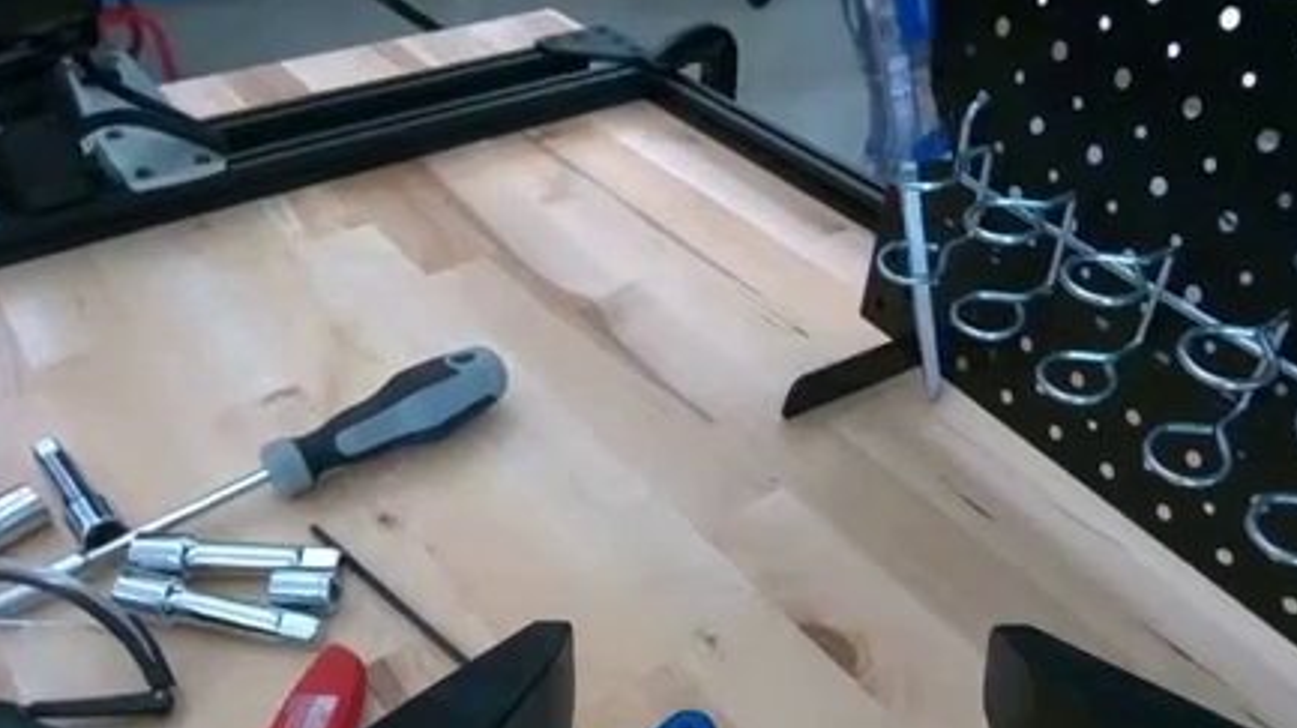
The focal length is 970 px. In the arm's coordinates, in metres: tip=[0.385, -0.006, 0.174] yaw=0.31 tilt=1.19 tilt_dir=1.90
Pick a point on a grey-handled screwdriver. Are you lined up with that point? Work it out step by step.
Grey-handled screwdriver: at (345, 426)
Where the gripper would land if lowered straight down: below the image
Error right in the image ≈ -0.152 m
Error up in the image ≈ 0.226 m
Image right, in the arm's axes = (cos(yaw), sin(yaw)) = (cos(0.31), sin(0.31)) = (0.952, 0.305)
Image up, in the arm's axes = (-sin(yaw), cos(yaw)) = (-0.305, 0.952)
Move = error right × image right + error up × image up = -0.152 × (0.952, 0.305) + 0.226 × (-0.305, 0.952) = (-0.214, 0.169) m
New position = tip + move = (0.385, -0.006) + (-0.214, 0.169) = (0.171, 0.163) m
Length of the move = √((-0.214)² + 0.169²) = 0.273 m
Lined up (within 0.02 m)? 0.273 ≥ 0.02, so no
